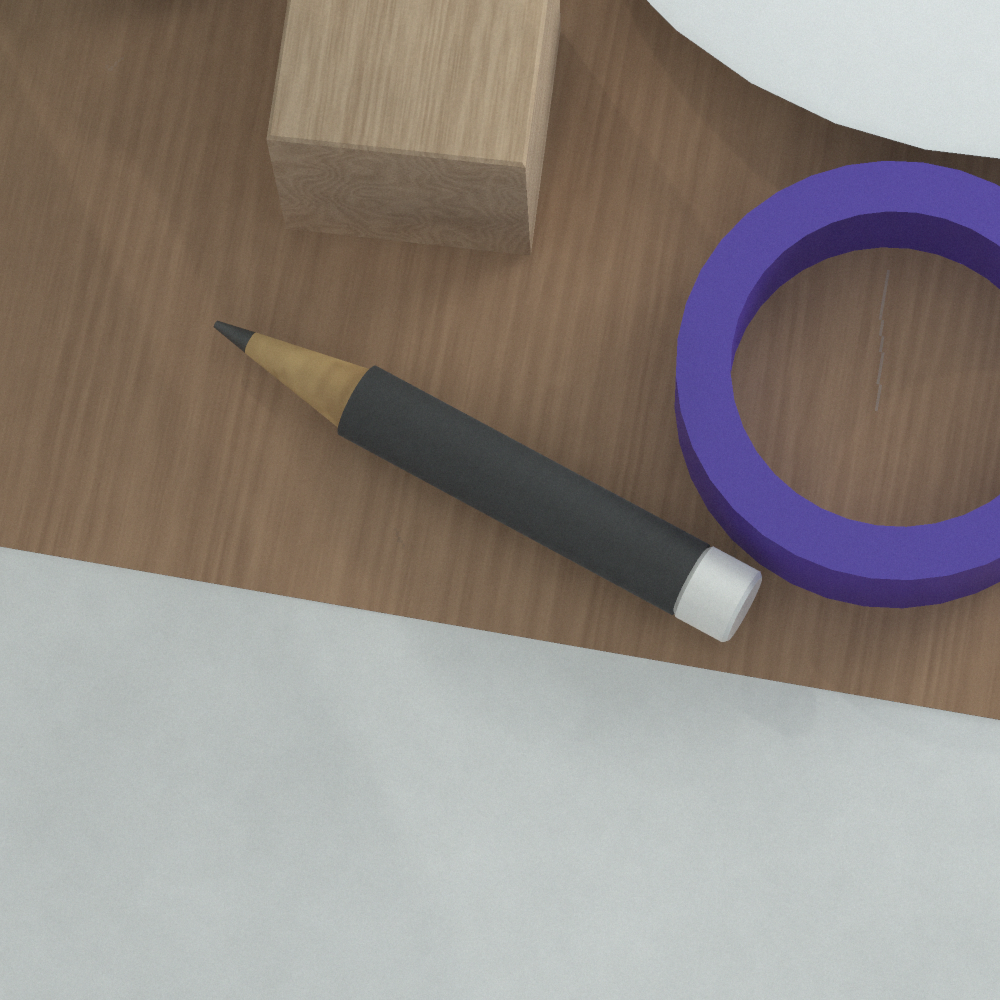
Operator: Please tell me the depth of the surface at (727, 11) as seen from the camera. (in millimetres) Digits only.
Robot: 979
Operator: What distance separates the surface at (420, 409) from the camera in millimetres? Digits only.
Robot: 954
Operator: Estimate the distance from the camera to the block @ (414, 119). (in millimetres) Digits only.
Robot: 931
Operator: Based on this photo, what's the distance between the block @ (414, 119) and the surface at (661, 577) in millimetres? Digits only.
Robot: 118
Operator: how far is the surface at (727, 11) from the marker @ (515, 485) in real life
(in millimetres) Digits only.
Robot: 127
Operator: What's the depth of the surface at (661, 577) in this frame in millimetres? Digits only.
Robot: 941
